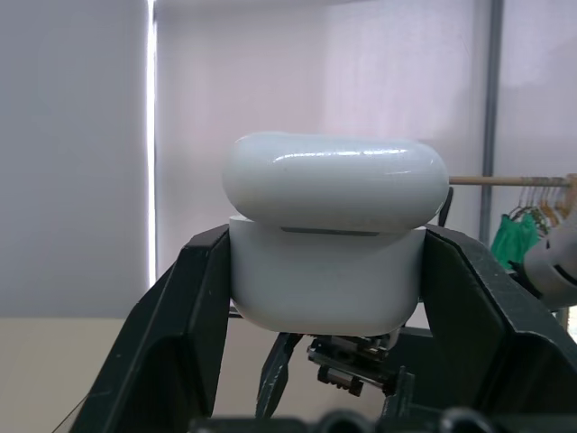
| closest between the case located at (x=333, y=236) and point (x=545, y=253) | The case located at (x=333, y=236) |
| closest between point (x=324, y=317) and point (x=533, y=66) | Point (x=324, y=317) |
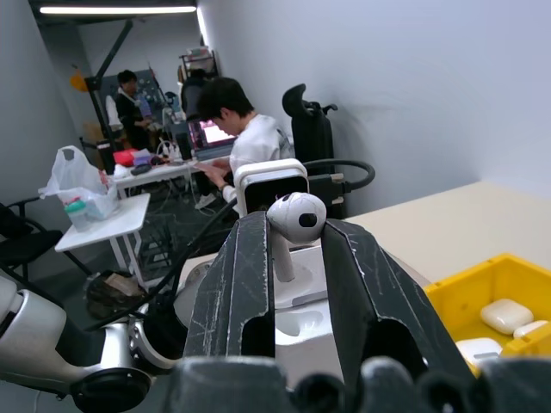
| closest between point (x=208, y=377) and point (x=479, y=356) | Point (x=208, y=377) |
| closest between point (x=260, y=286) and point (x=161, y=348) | Point (x=260, y=286) |
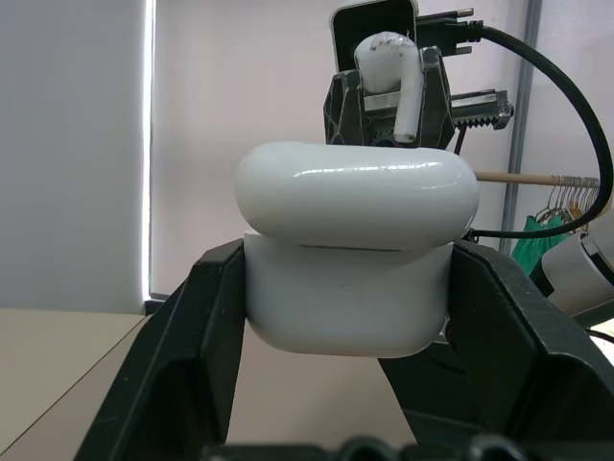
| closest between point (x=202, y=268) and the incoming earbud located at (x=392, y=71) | Point (x=202, y=268) |
